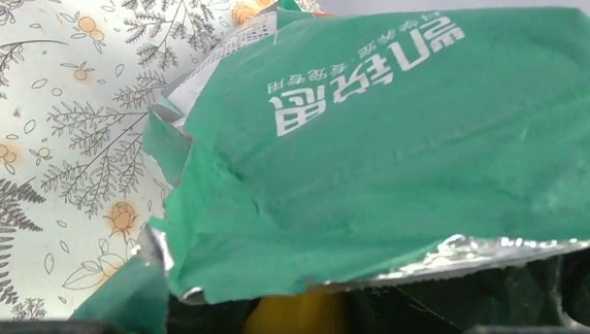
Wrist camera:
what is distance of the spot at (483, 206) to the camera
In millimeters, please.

63 mm

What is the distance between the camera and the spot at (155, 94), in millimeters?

360 mm

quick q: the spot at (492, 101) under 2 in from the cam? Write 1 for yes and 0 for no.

0

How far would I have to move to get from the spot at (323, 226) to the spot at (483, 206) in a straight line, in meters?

0.024 m

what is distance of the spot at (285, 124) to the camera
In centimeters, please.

9.1 cm

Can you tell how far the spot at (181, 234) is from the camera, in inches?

3.0 in

